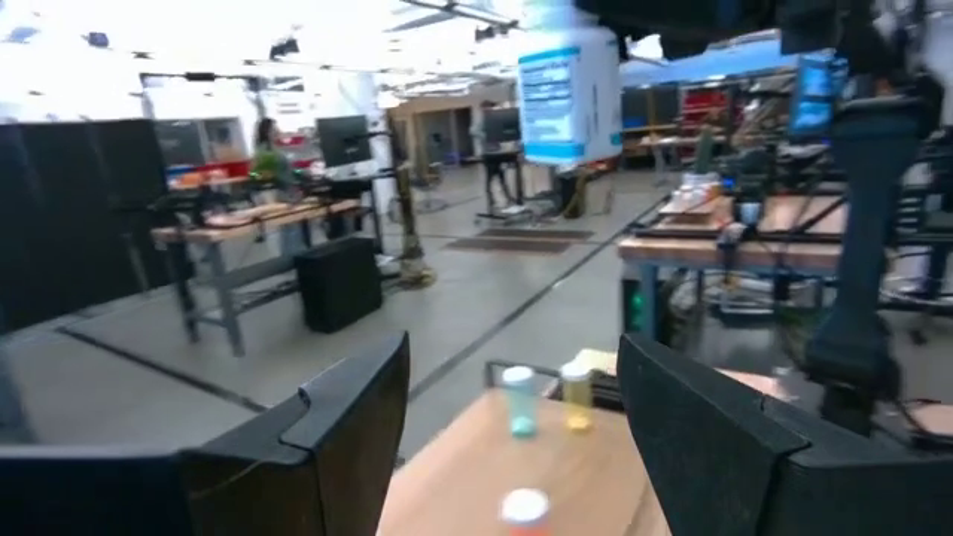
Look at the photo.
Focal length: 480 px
<question>Were both items moved onto the same ray from the camera without changing their distances, which would be the occluded one, the large white bottle seen at column 571, row 84 or the yellowish vial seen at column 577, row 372?</question>
<answer>the yellowish vial</answer>
<question>In top-left-origin pixel coordinates, is the y of the yellowish vial minus the y of the large white bottle seen at column 571, row 84 positive or negative?</question>
<answer>positive</answer>
